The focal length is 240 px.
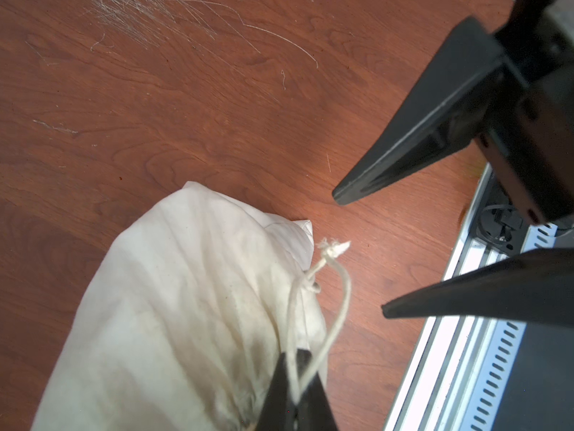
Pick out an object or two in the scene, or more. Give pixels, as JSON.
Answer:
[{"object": "frayed knot", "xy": [332, 248]}, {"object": "cord", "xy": [343, 298]}]

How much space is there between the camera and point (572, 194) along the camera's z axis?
0.08 m

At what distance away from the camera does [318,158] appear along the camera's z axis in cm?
32.7

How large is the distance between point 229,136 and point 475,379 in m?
0.44

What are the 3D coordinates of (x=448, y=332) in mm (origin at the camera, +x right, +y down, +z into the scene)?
(213, 144, 306)

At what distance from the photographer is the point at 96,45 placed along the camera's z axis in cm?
33.0

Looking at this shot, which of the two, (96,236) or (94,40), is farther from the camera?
(94,40)

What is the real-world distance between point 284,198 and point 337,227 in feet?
0.26

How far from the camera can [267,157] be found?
32.4cm

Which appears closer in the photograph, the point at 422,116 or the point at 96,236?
the point at 422,116

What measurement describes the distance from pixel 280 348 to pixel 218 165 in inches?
10.08

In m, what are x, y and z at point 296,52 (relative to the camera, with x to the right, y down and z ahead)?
(0.014, -0.212, 0.343)

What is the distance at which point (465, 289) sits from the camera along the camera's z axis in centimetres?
8.8

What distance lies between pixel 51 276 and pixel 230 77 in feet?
1.03

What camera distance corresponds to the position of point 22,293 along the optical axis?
0.948 ft

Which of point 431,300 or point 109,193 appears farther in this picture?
point 109,193

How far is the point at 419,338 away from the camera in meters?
0.30

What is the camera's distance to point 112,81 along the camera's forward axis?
32.5 centimetres
